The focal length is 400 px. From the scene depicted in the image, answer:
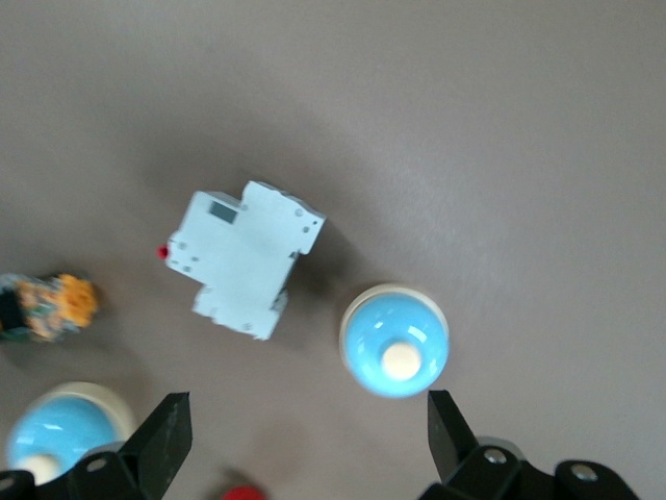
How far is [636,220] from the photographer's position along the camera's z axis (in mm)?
233

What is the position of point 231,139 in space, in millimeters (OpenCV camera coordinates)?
(-61, -66, 235)

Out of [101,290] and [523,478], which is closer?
[523,478]

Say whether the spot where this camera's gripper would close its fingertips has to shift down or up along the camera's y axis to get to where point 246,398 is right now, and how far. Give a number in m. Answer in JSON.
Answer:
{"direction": "down", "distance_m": 0.034}

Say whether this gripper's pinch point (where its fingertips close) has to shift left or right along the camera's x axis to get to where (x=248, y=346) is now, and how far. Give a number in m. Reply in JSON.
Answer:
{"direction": "left", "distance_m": 0.044}

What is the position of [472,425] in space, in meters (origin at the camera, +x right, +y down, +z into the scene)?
(0.088, 0.111, 0.255)

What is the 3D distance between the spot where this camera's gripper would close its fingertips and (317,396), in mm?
97

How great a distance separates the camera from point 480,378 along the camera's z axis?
9.85 inches

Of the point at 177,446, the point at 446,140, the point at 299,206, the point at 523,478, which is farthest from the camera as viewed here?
the point at 446,140

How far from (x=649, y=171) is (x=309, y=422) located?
0.253 metres

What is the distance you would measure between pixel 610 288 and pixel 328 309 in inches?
6.70

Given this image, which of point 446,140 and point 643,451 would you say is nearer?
point 446,140

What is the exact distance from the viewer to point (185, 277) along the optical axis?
0.811 feet

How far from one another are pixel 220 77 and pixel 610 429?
1.053ft

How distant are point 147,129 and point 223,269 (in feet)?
0.325

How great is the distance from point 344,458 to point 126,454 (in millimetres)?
180

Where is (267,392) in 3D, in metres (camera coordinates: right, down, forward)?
(-0.043, 0.090, 0.256)

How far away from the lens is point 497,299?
243 mm

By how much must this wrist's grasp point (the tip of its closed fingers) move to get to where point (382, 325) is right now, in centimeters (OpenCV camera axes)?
(3.6, -2.0, 5.2)

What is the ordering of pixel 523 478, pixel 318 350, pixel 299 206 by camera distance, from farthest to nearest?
1. pixel 318 350
2. pixel 299 206
3. pixel 523 478

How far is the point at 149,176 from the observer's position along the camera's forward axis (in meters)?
0.239

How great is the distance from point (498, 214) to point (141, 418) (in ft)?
0.854

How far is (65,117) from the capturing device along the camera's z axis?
23.5 centimetres

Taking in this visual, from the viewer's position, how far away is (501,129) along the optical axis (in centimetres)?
22.9

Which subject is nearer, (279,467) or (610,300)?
(610,300)

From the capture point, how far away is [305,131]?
0.764ft

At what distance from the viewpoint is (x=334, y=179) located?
23.6 centimetres
